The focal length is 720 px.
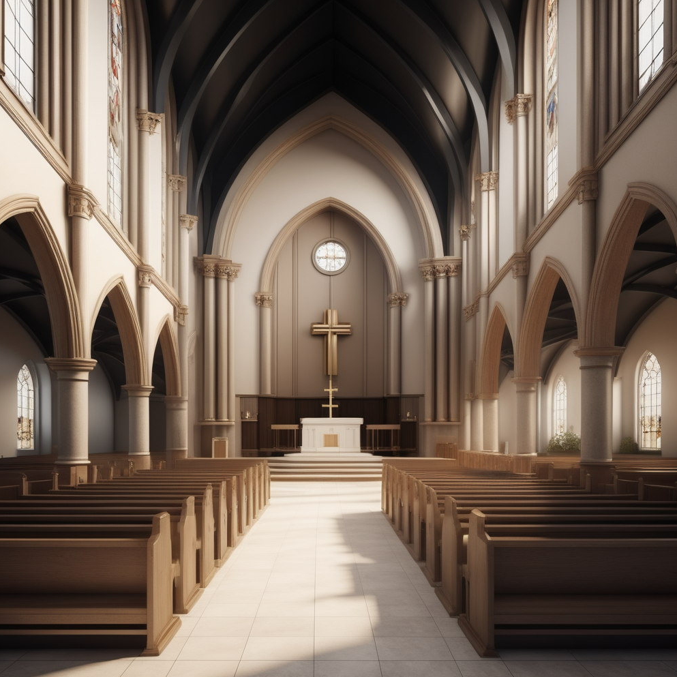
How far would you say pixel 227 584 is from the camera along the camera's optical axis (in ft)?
22.6

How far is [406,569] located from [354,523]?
138 inches

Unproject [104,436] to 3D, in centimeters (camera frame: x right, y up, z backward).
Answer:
(-907, -381, -2773)

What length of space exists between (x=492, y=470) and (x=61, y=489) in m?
9.54

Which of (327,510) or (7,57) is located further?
(327,510)

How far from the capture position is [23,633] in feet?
15.5

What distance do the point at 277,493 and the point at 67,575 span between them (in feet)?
36.6

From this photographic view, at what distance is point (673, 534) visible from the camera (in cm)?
532

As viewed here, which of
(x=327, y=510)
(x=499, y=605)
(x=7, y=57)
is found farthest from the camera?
(x=327, y=510)

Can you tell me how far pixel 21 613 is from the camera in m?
4.68

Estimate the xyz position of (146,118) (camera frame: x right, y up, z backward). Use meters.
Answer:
(-4.51, 5.15, -16.74)

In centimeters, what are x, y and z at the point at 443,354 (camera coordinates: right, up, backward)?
(363, -56, -2472)

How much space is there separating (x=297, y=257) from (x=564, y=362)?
1117 cm

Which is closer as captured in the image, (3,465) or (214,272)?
(3,465)

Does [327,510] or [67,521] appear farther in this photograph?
[327,510]

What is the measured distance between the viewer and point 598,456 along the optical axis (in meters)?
11.6

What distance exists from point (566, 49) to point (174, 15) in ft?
30.4

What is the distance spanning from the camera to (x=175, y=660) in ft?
15.3

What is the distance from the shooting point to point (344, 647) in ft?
16.3

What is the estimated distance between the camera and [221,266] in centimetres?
2517

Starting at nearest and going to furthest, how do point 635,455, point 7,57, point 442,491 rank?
1. point 442,491
2. point 7,57
3. point 635,455

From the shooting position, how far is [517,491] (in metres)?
8.03

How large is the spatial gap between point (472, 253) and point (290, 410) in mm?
9380
